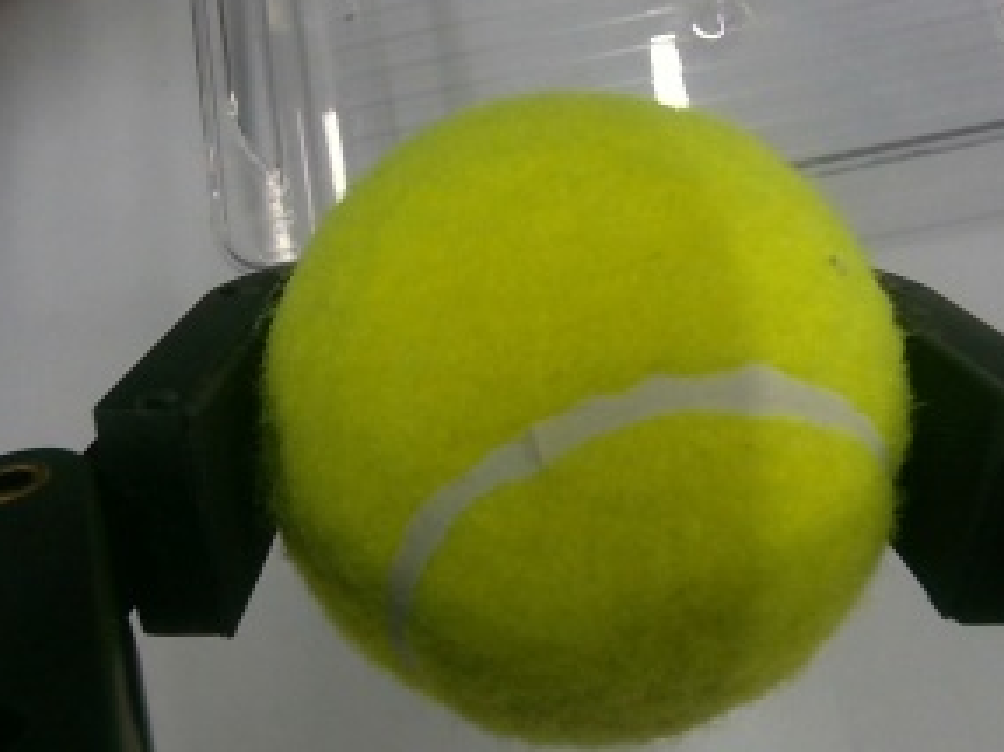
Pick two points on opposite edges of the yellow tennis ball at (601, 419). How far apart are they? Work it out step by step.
True size ≈ 6.2 cm
Edges: (274, 419), (904, 419)
Size in pixels = 904 - 274 = 630 px
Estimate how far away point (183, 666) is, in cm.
20.5
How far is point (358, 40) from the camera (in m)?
0.24
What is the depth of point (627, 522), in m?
0.06
